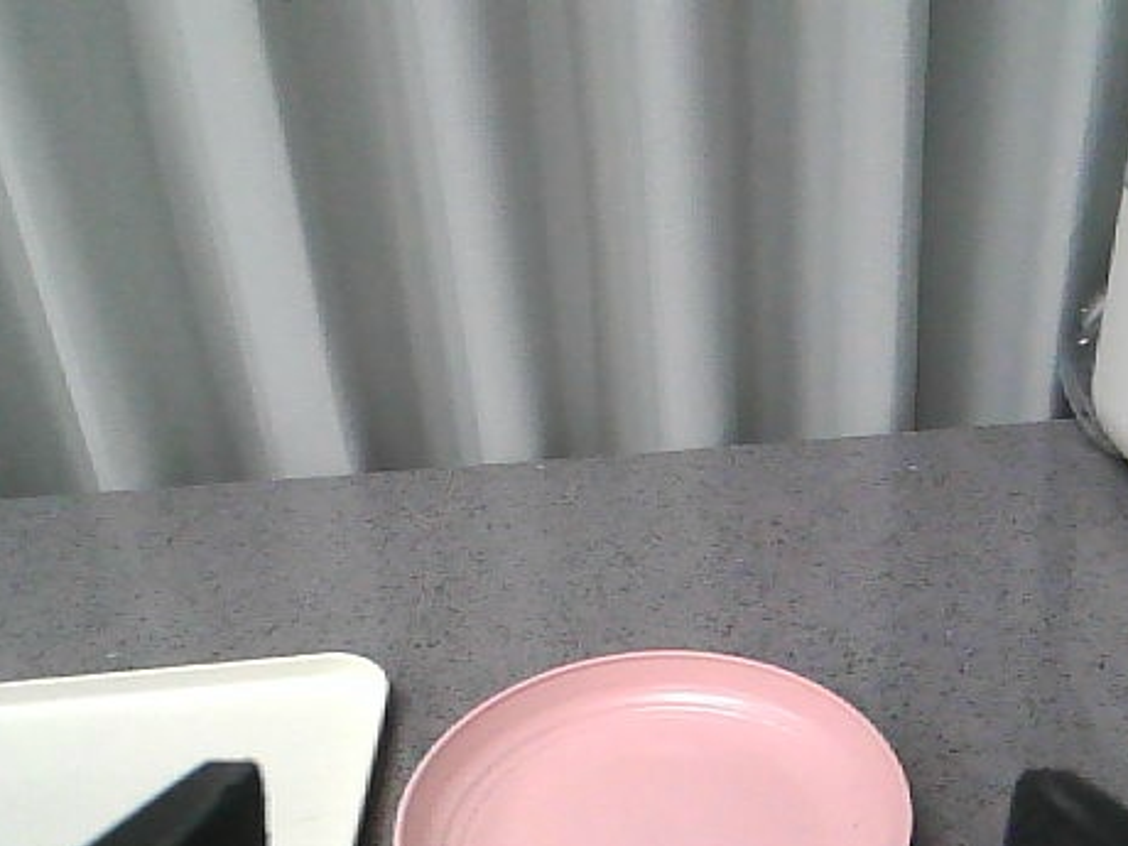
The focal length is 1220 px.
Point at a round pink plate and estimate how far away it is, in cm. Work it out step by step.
Location: (653, 834)
Edge pixels: (396, 837), (908, 837)
Span in the image = 908 − 396 = 512 px
True span ≈ 19.0 cm
Depth = focal length × true span ÷ span in the image = 1220 × 19.0 ÷ 512 = 45.3 cm
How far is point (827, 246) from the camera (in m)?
0.769
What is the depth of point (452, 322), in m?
0.783
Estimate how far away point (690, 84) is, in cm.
70.0
